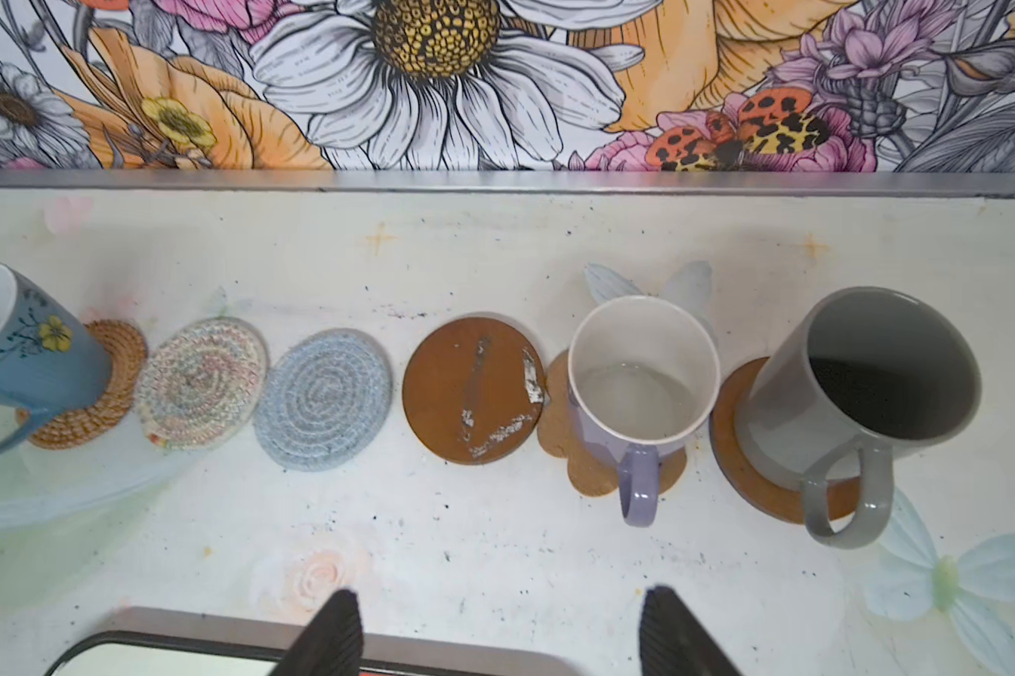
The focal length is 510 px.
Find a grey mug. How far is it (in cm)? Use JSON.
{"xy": [855, 351], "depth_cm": 30.1}
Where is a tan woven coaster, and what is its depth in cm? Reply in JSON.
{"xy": [593, 477], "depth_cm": 35.8}
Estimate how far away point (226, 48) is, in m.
0.429
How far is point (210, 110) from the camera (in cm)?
48.9
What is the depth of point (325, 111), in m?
0.476
